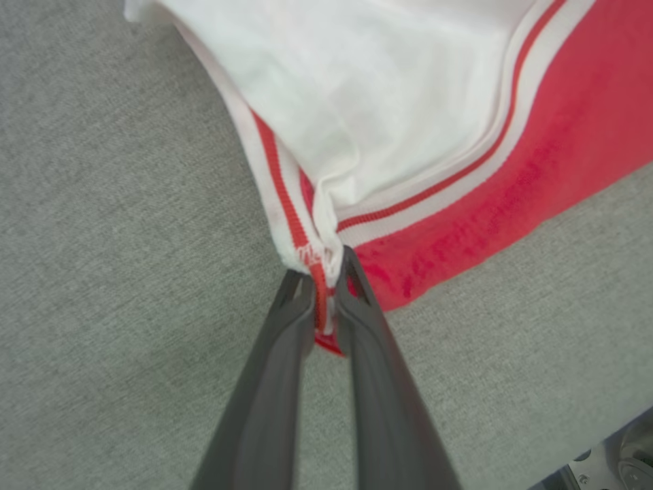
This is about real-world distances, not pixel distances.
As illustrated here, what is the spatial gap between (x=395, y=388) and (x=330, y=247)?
1.71 inches

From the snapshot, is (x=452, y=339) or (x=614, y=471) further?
(x=614, y=471)

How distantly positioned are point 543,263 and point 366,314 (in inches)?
3.58

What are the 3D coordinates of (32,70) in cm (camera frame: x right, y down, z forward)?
(-10.1, -6.0, 10.5)

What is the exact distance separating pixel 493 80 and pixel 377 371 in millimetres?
101

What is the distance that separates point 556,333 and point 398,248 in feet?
0.262

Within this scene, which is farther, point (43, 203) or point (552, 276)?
point (552, 276)

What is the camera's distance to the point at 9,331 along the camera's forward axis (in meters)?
0.116

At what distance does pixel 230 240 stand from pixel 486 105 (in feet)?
0.323

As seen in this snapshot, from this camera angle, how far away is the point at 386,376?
0.066 metres

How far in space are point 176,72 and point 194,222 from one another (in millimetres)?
51

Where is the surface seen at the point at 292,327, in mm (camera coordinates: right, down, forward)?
(-8, 18, 75)

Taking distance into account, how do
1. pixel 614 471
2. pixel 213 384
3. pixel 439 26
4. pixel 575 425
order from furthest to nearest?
1. pixel 614 471
2. pixel 575 425
3. pixel 213 384
4. pixel 439 26

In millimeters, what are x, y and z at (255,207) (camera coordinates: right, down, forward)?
(-25, -13, 116)

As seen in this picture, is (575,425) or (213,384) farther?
(575,425)

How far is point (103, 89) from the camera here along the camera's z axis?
0.350 ft

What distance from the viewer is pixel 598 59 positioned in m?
0.114

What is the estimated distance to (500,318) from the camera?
0.134 meters

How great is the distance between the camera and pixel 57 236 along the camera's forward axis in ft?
0.368

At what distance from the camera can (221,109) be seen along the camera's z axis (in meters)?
0.110

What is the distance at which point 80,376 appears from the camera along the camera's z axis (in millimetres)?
120

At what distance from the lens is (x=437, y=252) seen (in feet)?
0.393

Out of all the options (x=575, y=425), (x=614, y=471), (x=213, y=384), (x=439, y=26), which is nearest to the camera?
(x=439, y=26)
